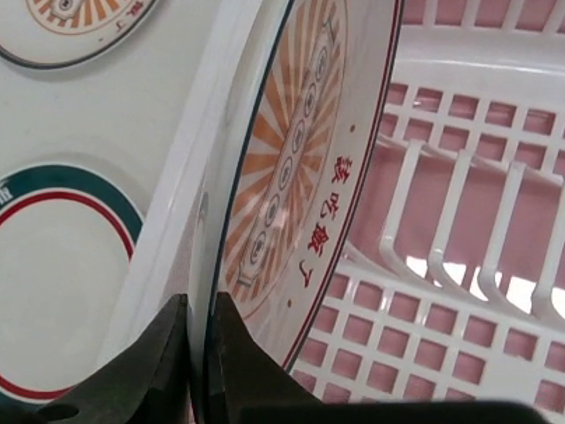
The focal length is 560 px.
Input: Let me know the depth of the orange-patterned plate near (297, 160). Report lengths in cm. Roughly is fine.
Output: 18 cm
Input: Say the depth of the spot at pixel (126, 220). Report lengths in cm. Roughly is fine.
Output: 36 cm
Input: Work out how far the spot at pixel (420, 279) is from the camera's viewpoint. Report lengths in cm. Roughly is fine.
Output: 31 cm
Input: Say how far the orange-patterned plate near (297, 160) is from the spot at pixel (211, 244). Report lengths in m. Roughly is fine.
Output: 0.07 m
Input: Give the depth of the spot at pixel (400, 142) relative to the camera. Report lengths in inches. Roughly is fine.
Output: 13 in
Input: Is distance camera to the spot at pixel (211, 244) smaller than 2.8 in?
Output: Nope
